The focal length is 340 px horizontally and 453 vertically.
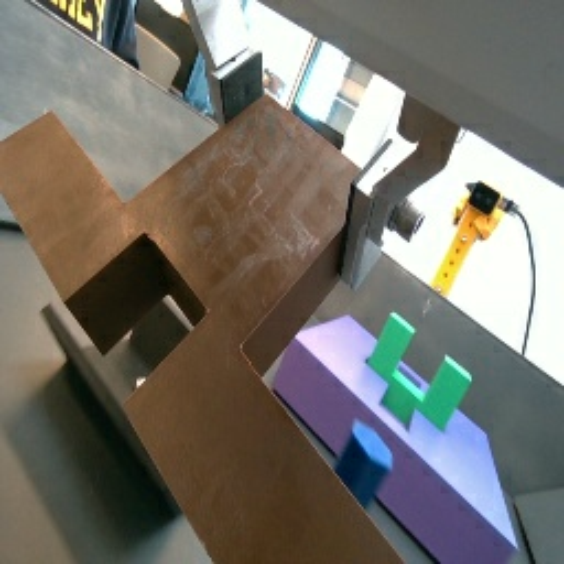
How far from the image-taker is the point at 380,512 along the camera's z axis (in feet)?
1.03

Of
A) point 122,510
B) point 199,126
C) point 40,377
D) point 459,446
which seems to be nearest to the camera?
point 122,510

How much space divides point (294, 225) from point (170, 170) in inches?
1.99

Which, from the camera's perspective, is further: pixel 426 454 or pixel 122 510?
pixel 426 454

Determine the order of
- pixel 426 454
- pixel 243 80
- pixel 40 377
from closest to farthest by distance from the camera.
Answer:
pixel 243 80 → pixel 40 377 → pixel 426 454

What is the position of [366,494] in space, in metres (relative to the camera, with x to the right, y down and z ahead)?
(0.040, 0.071, 0.152)

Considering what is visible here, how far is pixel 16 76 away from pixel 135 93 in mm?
167

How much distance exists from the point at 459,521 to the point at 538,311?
1.981 ft

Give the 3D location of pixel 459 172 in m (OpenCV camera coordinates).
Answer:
(0.427, -0.190, 0.795)

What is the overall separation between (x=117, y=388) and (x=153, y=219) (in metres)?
0.16

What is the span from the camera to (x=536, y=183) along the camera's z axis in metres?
0.75

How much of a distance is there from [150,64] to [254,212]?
85.34 inches

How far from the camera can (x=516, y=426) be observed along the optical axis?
1.727ft

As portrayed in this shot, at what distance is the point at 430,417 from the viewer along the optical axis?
15.35 inches

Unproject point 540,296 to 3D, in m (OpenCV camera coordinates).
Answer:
(0.568, 0.024, 0.729)

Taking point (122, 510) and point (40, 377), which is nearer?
point (122, 510)

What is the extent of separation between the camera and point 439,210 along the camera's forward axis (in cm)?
79.7

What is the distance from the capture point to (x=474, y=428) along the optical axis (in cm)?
46.6

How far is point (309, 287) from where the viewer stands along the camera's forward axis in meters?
0.12

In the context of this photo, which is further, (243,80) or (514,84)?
(243,80)

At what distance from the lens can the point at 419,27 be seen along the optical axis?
0.198ft

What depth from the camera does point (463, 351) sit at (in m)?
0.57
